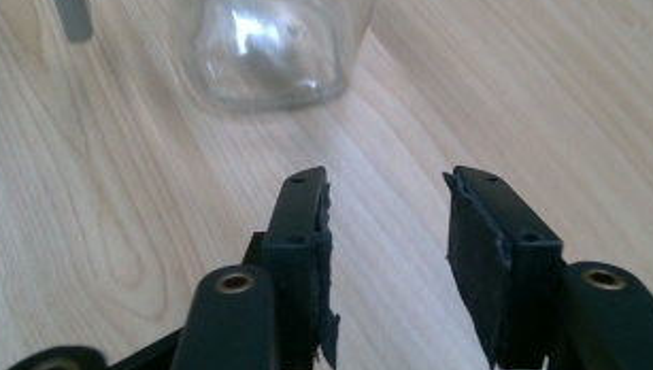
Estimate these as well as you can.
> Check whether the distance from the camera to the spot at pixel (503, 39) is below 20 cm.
Nope.
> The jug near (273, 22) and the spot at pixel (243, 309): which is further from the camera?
Checking the jug near (273, 22) against the spot at pixel (243, 309), the farther from the camera turns out to be the jug near (273, 22).
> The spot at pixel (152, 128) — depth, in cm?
From the viewpoint of this photo, the spot at pixel (152, 128) is 18.5 cm away.
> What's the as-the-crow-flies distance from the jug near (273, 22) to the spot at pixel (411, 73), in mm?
The segment joining the jug near (273, 22) and the spot at pixel (411, 73) has a length of 70 mm.
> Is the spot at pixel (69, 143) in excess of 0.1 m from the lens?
Yep.
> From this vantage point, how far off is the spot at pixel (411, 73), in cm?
The depth of the spot at pixel (411, 73) is 22.1 cm.
